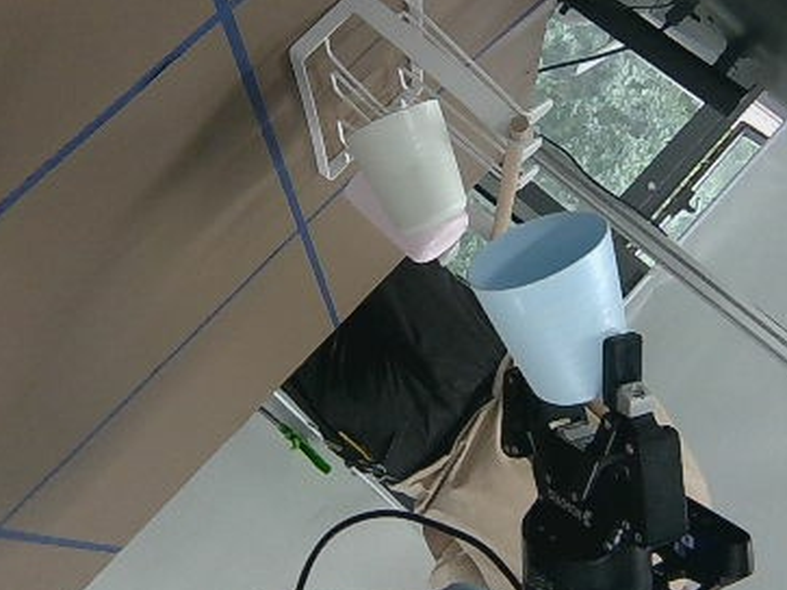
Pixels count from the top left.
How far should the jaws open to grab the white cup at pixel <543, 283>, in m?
0.072 m.

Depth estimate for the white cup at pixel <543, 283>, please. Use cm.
52.3 cm.

